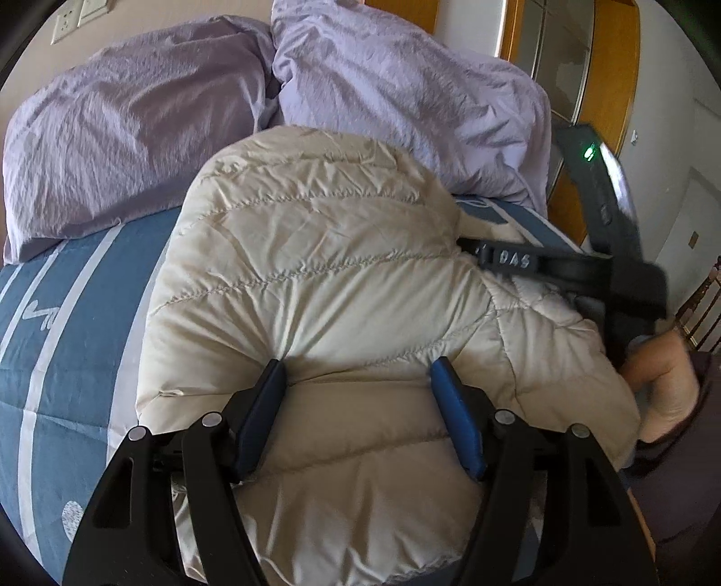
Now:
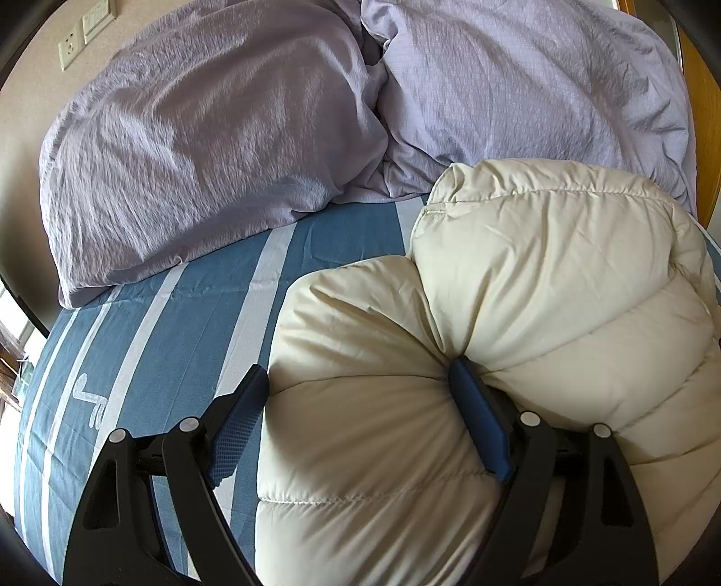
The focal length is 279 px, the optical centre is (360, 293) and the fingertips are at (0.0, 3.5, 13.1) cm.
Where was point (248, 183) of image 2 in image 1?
[179, 168]
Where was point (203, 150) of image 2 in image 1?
[155, 142]
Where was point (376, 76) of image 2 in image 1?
[270, 108]
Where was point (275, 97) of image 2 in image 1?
[206, 114]
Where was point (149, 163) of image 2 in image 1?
[117, 144]
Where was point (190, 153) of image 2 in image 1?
[147, 143]
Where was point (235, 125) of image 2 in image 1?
[178, 129]
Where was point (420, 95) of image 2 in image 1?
[294, 122]
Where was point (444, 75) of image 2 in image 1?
[310, 110]
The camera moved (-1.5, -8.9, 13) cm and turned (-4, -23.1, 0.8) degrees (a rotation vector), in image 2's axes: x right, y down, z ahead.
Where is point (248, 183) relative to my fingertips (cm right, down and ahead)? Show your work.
Match in image 1: (179, 168)
Lens distortion: too large to triangulate
Depth by eye ≈ 21.7 cm
Right of the camera ≈ -9.8 cm
Down from the camera ≈ -9.6 cm
Offset = (right, down, depth) − fingertips = (-9.8, -9.6, 21.7) − (0.0, 3.5, 13.1) = (-9.8, -13.1, 8.6) cm
Between the fingers? no
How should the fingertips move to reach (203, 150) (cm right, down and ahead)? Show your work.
Match in image 1: (155, 142)
Lens distortion: too large to triangulate
Depth by eye ≈ 19.4 cm
Right of the camera ≈ -13.9 cm
Down from the camera ≈ -12.6 cm
Offset = (right, down, depth) − fingertips = (-13.9, -12.6, 19.4) − (0.0, 3.5, 13.1) = (-13.9, -16.1, 6.3) cm
Between the fingers? no
